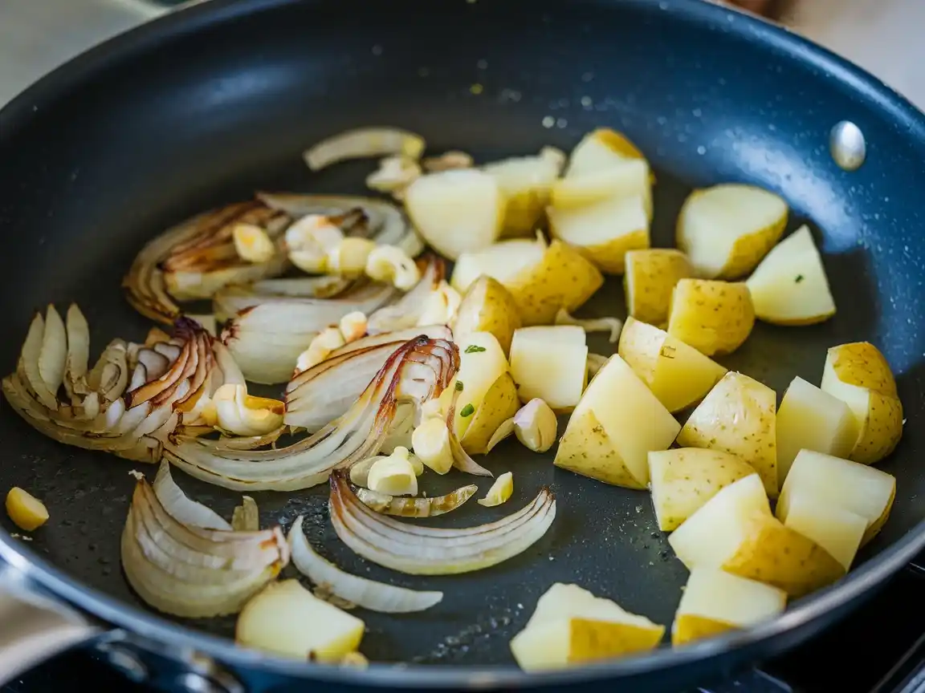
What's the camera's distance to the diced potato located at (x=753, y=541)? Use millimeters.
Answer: about 378 millimeters
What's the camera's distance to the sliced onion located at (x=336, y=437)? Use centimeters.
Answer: about 42.1 centimeters
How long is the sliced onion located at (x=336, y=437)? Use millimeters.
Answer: about 78 millimeters
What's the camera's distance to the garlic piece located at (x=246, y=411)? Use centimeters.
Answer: about 42.2 centimeters
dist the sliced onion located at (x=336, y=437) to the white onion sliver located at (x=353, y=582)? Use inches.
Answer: about 1.9 inches
